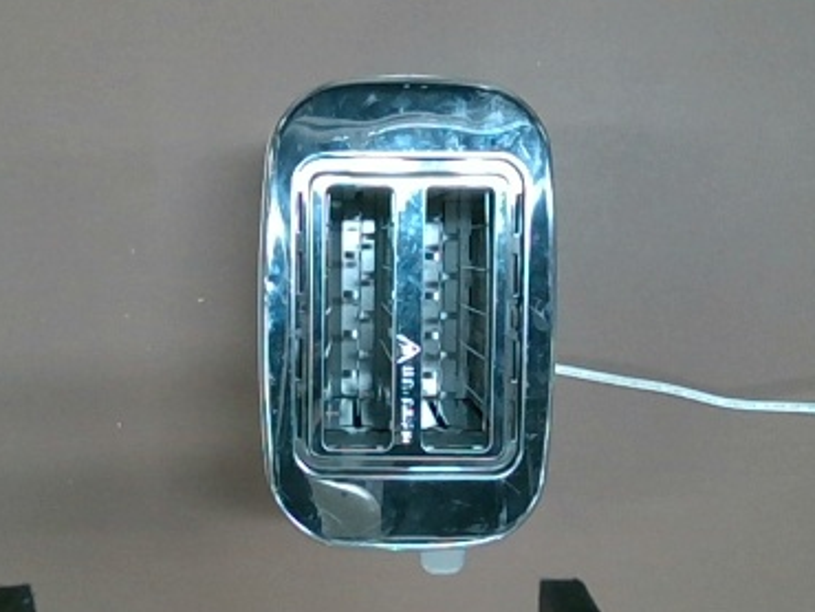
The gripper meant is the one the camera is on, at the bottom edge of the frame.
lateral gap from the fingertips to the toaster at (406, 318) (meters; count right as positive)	0.05
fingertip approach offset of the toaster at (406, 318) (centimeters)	28
